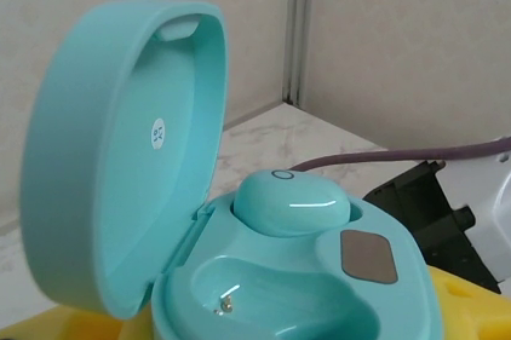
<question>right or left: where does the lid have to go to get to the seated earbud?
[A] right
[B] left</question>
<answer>[A]</answer>
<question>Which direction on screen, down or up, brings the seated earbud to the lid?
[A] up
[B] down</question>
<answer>[A]</answer>
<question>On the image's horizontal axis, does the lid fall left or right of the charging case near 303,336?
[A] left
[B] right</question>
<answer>[A]</answer>
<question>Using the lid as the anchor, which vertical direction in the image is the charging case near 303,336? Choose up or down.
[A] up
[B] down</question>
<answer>[B]</answer>
